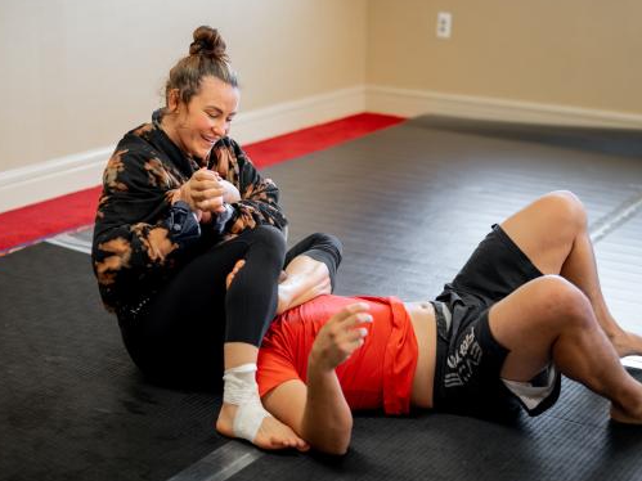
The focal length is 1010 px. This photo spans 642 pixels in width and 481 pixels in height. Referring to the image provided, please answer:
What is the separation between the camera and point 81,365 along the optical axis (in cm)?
211

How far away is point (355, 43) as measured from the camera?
4.99 metres

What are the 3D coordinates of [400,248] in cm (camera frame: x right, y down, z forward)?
(23, 2, 294)

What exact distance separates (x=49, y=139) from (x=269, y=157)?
1004mm

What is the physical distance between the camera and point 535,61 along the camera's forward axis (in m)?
4.62

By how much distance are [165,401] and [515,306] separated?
2.32 ft

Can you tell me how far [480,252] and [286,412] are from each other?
1.75ft

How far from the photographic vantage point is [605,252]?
2900mm

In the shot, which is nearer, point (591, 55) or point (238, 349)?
point (238, 349)

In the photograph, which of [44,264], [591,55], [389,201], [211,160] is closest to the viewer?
[211,160]

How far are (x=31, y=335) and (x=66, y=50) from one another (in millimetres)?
1490

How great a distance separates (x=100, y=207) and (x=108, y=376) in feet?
1.23

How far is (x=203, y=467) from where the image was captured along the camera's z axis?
1.73 meters

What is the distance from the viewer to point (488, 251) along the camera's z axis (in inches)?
79.4

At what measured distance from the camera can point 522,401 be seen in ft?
5.87

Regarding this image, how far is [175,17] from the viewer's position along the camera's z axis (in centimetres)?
386

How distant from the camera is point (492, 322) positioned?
1.75 m

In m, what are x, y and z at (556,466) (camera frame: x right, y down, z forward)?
(0.40, 0.38, 1.75)

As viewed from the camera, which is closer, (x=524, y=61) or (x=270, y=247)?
(x=270, y=247)

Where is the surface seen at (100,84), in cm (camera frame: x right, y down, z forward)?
(-79, -57, 361)

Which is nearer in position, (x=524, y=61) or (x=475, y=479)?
(x=475, y=479)

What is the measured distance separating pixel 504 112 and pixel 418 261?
82.7 inches

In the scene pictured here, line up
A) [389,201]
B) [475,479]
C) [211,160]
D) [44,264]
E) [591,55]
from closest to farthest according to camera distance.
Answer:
[475,479]
[211,160]
[44,264]
[389,201]
[591,55]
